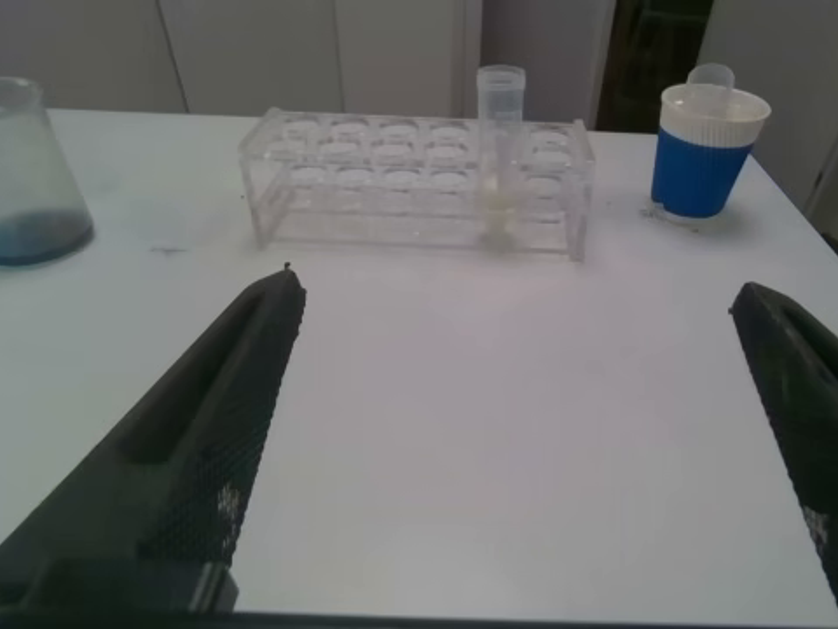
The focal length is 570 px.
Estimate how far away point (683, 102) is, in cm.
41.8
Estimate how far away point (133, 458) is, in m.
0.075
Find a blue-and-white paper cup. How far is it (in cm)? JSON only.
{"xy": [713, 114], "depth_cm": 40.4}
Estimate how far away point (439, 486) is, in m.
0.267
